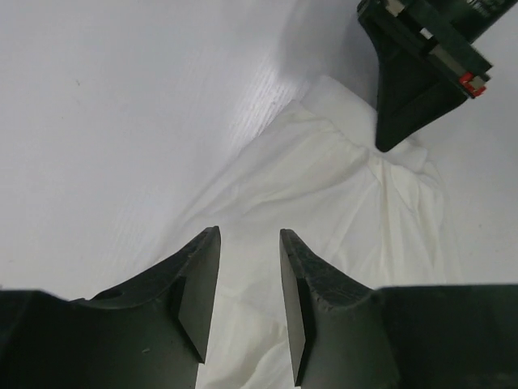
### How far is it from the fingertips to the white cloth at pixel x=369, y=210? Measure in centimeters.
18.6

